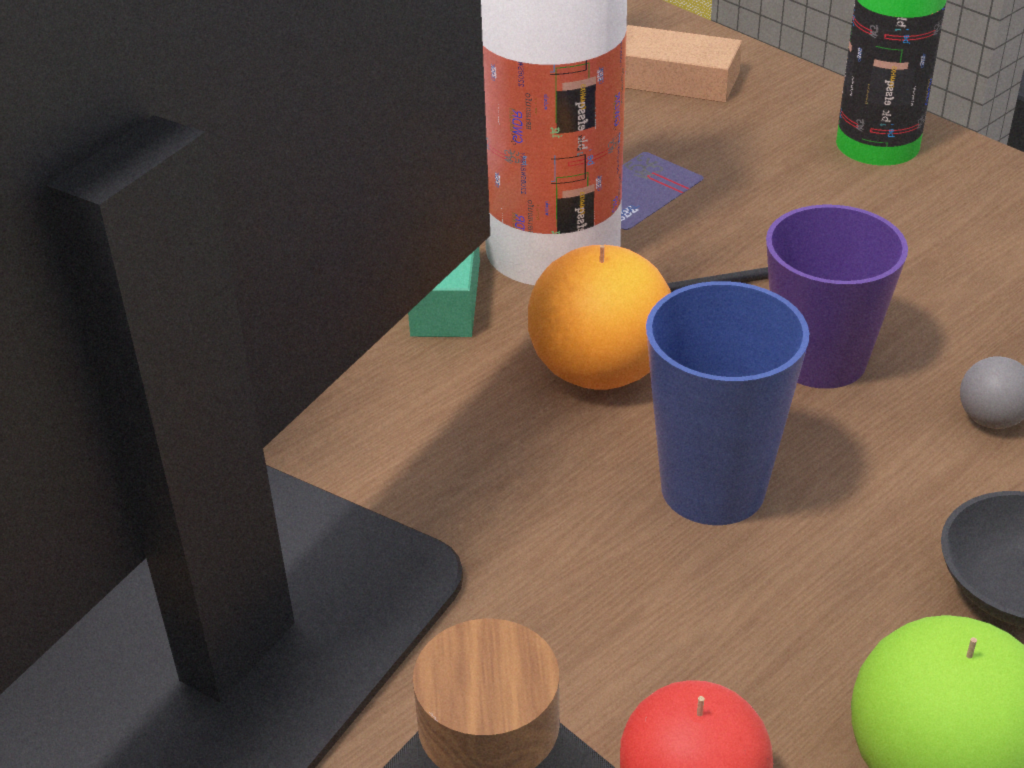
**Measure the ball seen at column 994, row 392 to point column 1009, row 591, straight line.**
121 mm

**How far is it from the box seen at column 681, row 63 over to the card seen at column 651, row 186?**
132 mm

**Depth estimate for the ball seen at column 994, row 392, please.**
788 mm

